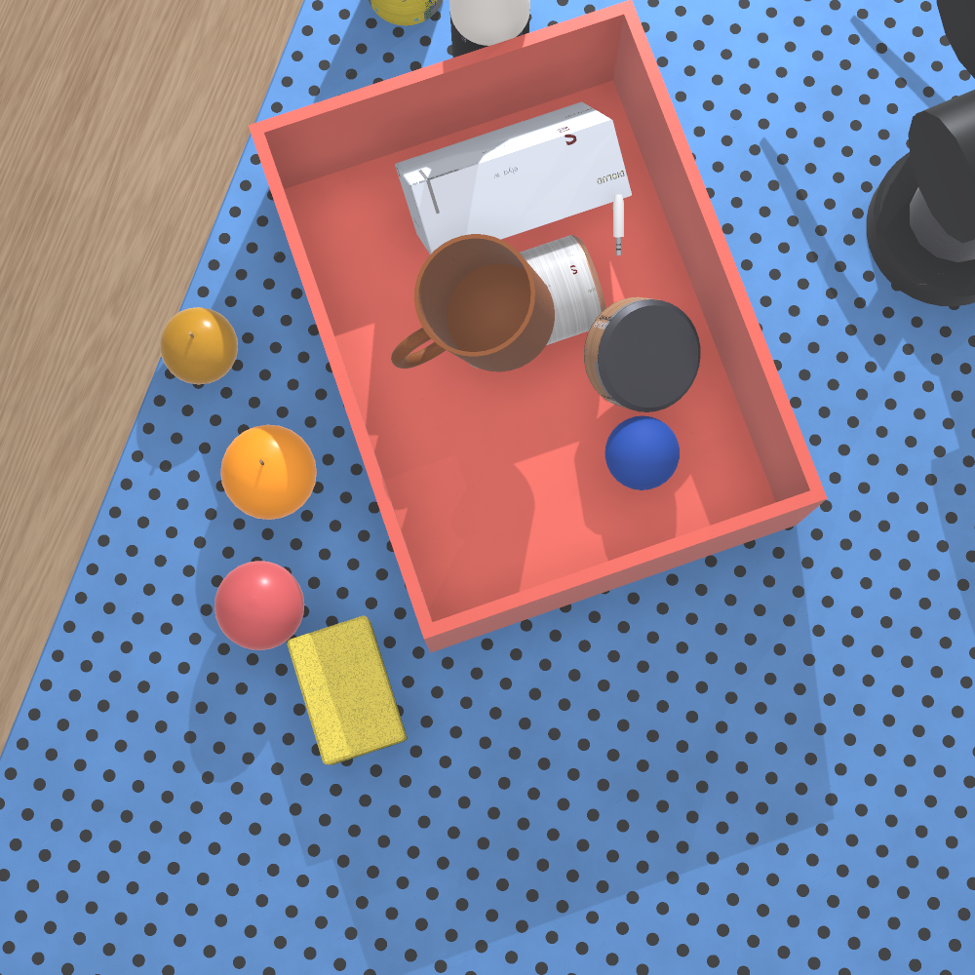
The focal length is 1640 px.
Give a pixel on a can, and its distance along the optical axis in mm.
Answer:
[642,354], 1228 mm

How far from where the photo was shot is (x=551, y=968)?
121.7cm

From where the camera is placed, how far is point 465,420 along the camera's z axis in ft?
4.225

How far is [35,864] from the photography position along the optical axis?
4.041 ft

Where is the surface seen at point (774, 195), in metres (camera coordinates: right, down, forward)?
(0.231, -0.235, 1.323)

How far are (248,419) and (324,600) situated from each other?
15.5 centimetres

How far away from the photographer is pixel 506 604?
1.145 meters

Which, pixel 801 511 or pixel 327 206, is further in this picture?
pixel 327 206

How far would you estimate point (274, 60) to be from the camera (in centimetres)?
225.1

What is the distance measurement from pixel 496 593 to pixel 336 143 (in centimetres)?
36.9

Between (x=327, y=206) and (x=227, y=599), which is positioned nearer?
(x=227, y=599)

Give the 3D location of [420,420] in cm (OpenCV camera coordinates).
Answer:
(-5.2, -5.2, 128.8)

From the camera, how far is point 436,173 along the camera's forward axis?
1.219 meters

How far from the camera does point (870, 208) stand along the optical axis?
1.307 meters

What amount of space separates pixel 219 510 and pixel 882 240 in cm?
55.8

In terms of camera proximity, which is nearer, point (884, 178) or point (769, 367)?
point (769, 367)

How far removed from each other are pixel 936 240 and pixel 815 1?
24.4cm

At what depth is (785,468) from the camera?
1208 mm

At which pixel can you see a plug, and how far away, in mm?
[618,220], 1230 mm
